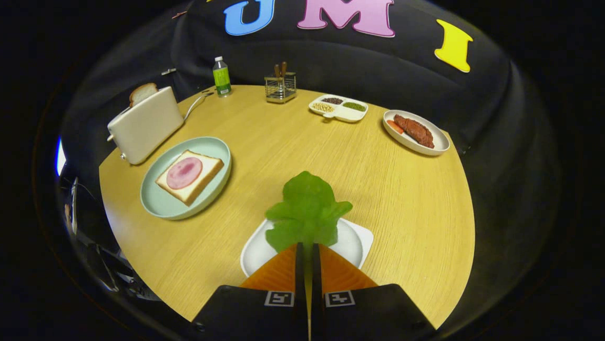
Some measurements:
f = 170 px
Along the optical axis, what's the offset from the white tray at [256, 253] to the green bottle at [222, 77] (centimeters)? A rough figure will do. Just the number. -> 36
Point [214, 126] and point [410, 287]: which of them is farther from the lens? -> point [214, 126]
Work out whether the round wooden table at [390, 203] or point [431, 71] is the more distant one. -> point [431, 71]
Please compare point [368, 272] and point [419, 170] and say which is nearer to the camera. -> point [368, 272]
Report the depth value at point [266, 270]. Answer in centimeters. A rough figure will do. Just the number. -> 10
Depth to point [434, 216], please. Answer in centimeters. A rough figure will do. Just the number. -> 21
